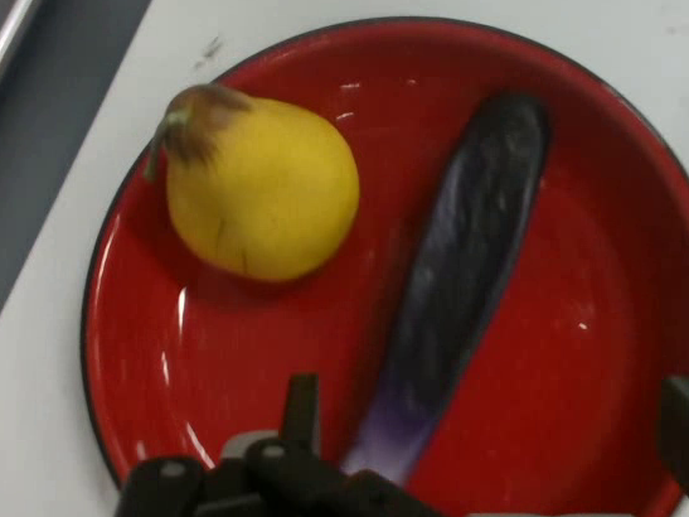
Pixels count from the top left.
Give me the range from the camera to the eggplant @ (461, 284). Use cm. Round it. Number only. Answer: 30
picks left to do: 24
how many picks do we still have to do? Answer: there are 24 picks left to do.
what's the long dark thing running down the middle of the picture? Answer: it looks like a long purple eggplant.
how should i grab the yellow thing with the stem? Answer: grip it gently around its round body rather than pulling on the stem, so it doesn't get bruised or snap.
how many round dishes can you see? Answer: just one
